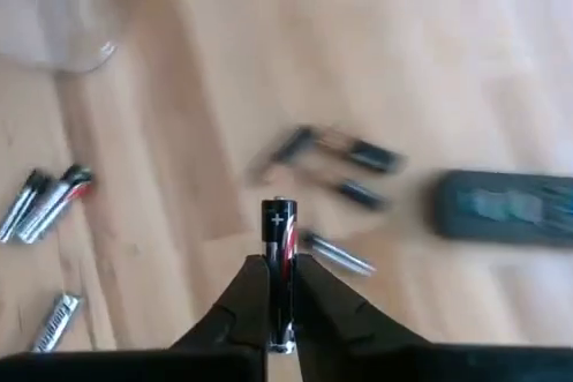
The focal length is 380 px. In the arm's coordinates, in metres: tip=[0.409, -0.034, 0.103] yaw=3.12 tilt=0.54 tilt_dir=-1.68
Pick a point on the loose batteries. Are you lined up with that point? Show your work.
Loose batteries: pixel (43, 204)
Going straight down, the gripper lands at: (253, 273)
Offset right in the picture: about -0.121 m
Offset up in the picture: about 0.038 m
Picture right, in the arm's axes = (cos(yaw), sin(yaw)) = (cos(3.12), sin(3.12)) = (-1.000, 0.022)
Picture up, in the arm's axes = (-sin(yaw), cos(yaw)) = (-0.022, -1.000)
Move = offset right * picture right + offset up * picture up = -0.121 * (-1.000, 0.022) + 0.038 * (-0.022, -1.000) = (0.120, -0.041) m
Goal = tip + move = (0.409, -0.034) + (0.120, -0.041) = (0.529, -0.075) m
Length of the move = sqrt(0.120^2 + (-0.041)^2) = 0.127 m
Lined up (within 0.02 m)? 0.127 >= 0.02, so no
